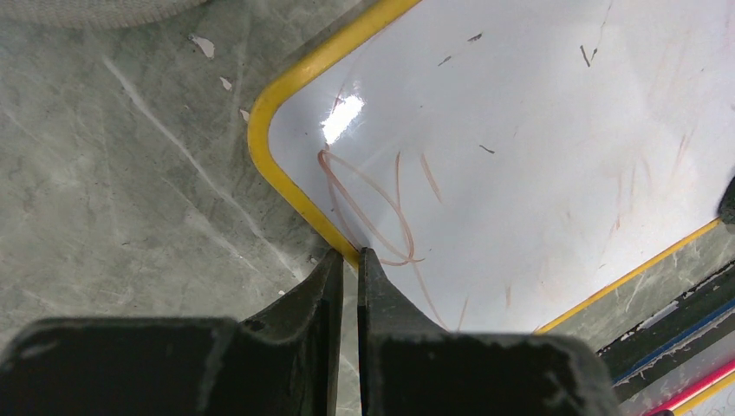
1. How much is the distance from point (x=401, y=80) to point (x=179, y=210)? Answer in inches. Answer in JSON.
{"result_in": 3.2}
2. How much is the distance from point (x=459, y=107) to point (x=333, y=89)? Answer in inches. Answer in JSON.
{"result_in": 1.7}
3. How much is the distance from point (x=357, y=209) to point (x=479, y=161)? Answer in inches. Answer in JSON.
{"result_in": 2.0}
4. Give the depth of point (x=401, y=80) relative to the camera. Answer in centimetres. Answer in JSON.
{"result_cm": 11.6}
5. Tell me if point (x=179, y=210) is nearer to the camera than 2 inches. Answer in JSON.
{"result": false}
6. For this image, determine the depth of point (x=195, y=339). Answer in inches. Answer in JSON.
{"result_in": 1.3}
